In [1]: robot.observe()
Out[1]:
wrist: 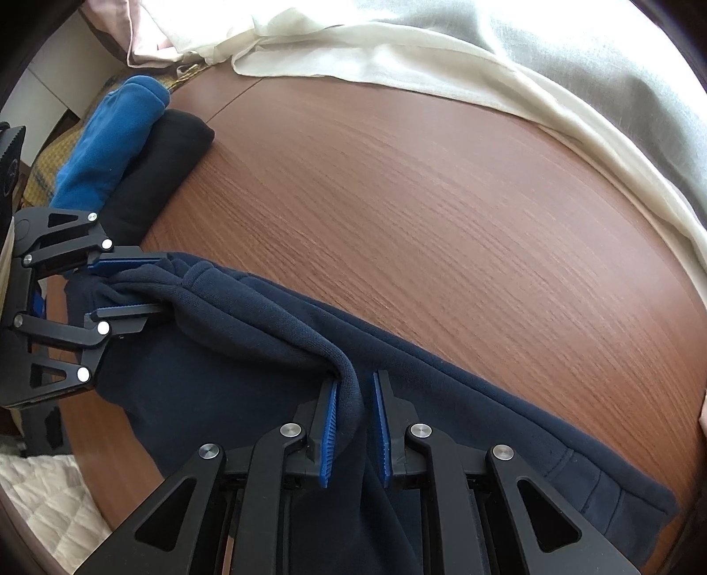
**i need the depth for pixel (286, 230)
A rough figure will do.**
6 inches

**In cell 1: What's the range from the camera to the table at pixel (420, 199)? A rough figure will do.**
6 inches

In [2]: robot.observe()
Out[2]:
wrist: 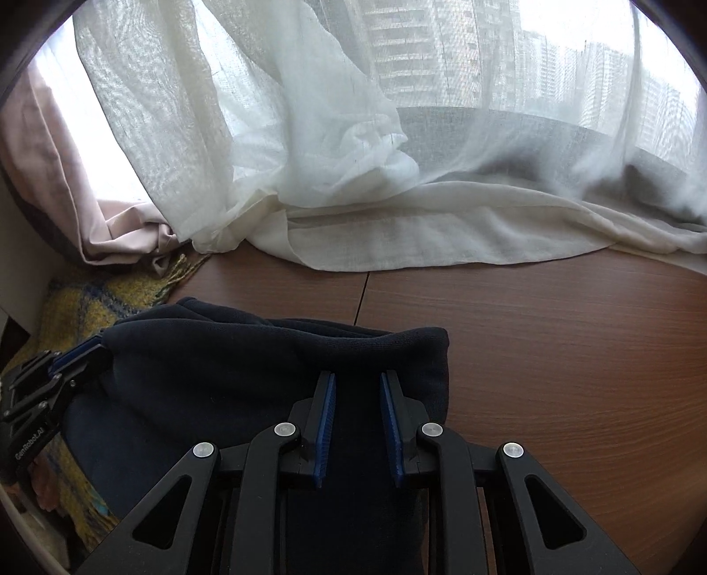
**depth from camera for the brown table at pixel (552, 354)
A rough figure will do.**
7 inches

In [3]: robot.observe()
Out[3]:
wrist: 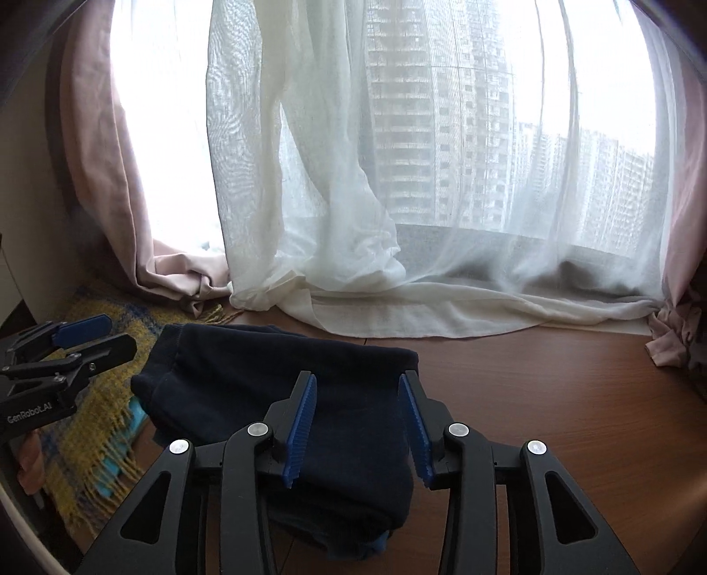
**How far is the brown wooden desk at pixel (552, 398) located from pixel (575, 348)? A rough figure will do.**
5 inches

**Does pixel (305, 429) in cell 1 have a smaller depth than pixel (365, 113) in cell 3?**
yes

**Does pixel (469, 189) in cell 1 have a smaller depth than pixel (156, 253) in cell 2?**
yes

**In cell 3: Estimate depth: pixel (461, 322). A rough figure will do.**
16 inches

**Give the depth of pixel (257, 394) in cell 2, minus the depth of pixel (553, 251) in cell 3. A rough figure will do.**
-12 inches

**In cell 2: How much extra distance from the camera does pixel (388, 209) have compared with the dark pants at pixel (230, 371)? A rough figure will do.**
8 inches

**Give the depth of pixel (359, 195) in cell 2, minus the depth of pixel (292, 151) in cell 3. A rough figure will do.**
-2 inches

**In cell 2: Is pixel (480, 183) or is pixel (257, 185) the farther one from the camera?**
pixel (257, 185)

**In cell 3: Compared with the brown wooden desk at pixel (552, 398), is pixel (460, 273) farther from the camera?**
yes

